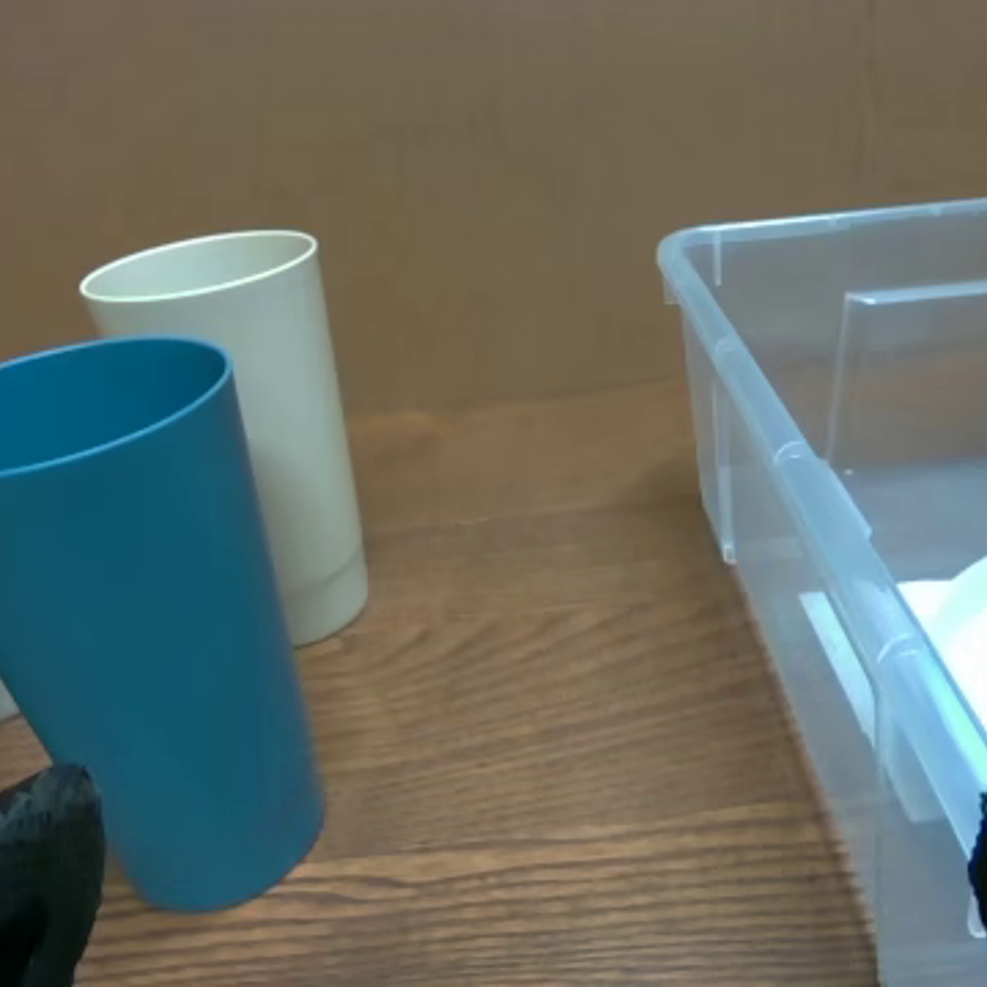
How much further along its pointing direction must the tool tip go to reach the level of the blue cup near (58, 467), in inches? 4 in
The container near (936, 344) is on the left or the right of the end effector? Right
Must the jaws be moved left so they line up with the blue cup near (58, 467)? Yes
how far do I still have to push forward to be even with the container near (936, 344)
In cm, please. 36 cm
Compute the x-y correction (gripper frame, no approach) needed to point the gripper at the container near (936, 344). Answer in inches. 8 in to the right, then 2 in down
